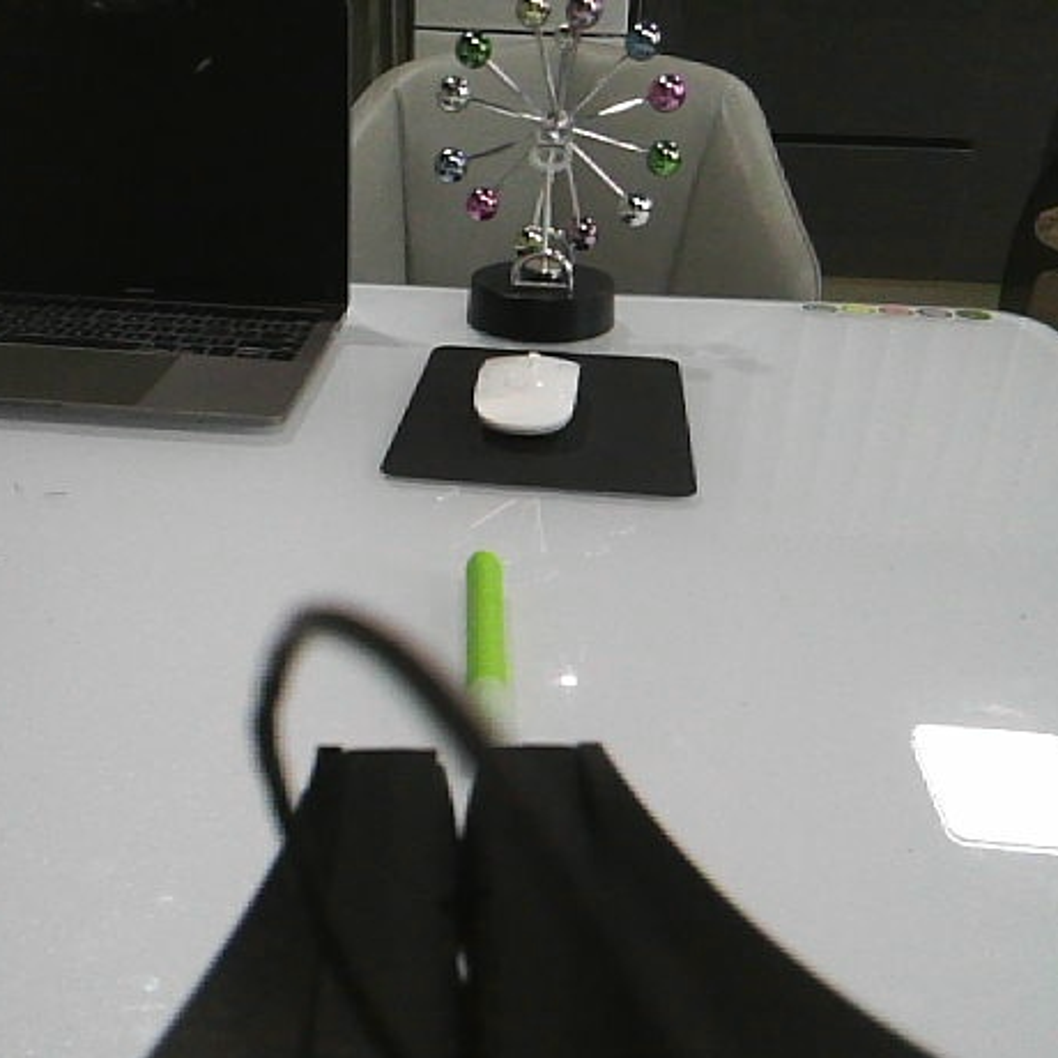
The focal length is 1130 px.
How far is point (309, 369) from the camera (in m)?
0.700
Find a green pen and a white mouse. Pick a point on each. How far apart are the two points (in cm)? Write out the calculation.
Green pen: at (486, 573), depth ≈ 47.3 cm
White mouse: at (527, 389), depth ≈ 64.3 cm
Offset in the image plane ≈ 10.2 cm
Depth offset = 64.3 - 47.3 = 17.0 cm
Straight-line distance = √(offset in the image plane² + depth offset²) = √(10.2² + 17.0²) = 19.8 cm
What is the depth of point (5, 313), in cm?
78.0
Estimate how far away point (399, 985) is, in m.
0.082
